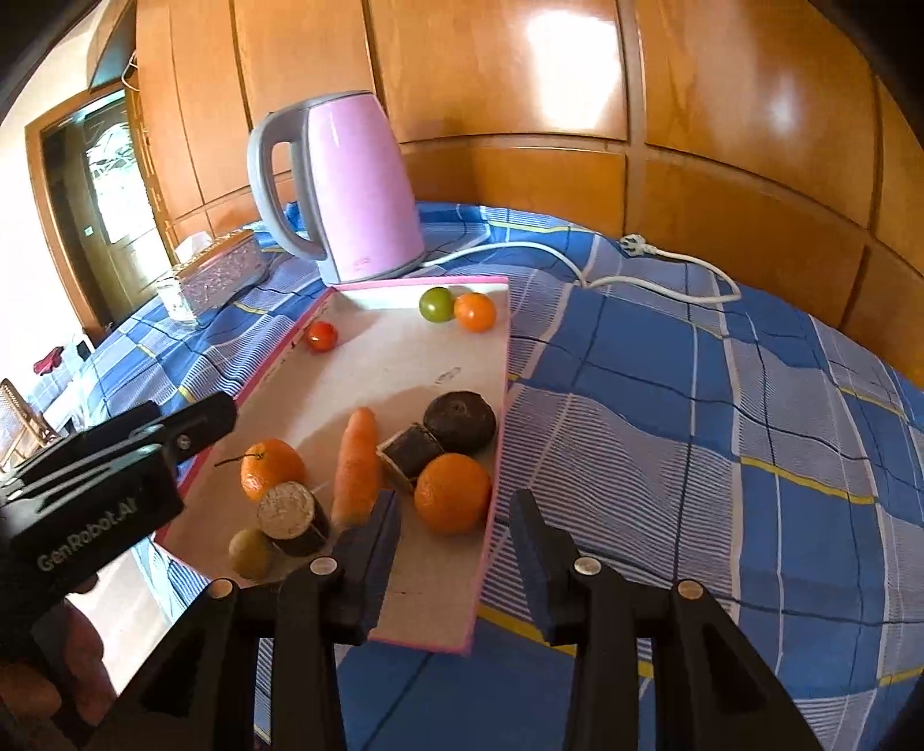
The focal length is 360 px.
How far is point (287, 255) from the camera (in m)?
0.554
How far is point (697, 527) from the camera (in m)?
0.161
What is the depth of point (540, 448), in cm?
21.4
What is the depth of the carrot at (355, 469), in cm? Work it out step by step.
True size ≈ 2.6 cm
Opposite edges: (336, 467), (384, 472)
Apparent size = √((384 - 336)² + (472 - 467)²) = 48 px
Depth = focal length × true size / apparent size = 360 × 2.6 / 48 = 19.5 cm
